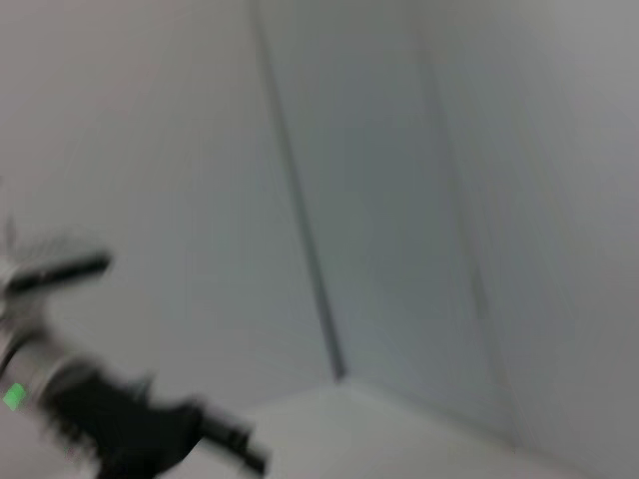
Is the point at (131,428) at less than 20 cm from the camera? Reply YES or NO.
NO

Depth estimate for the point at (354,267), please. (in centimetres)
86.0 cm

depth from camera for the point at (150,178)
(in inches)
34.6 in

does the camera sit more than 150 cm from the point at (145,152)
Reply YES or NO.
NO

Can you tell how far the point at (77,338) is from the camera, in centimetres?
84.3 cm

